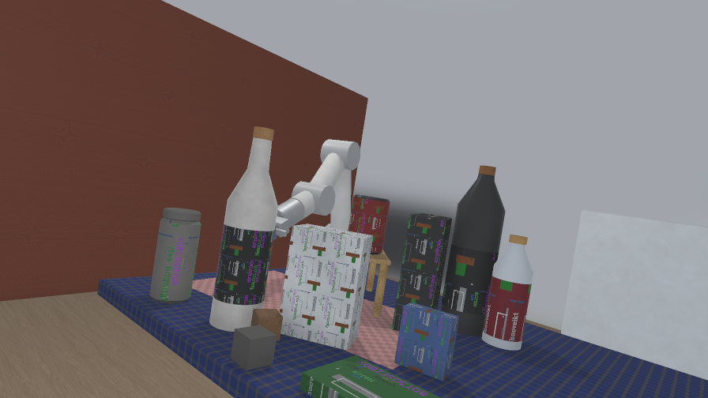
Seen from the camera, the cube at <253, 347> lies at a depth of 50.6 centimeters.
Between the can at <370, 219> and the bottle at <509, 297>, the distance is 28.1 centimeters.
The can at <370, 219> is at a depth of 81.4 centimeters.
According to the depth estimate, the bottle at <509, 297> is 72.6 centimeters from the camera.
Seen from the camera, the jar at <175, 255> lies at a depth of 68.7 centimeters.
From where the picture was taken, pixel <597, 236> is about 163.7 centimeters away.
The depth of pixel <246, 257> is 61.4 centimeters.
